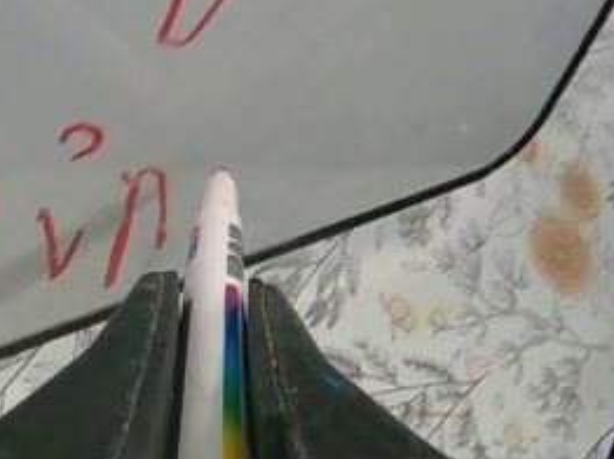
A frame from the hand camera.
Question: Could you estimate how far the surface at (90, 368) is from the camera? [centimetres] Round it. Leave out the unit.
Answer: 10

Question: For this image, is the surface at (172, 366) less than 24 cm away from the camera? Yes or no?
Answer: yes

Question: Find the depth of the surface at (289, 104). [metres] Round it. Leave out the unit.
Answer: 0.23

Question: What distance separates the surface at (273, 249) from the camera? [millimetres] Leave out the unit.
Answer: 314

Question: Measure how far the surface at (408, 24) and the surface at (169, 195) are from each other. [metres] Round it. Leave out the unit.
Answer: 0.08

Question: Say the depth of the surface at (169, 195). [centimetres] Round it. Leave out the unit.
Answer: 23

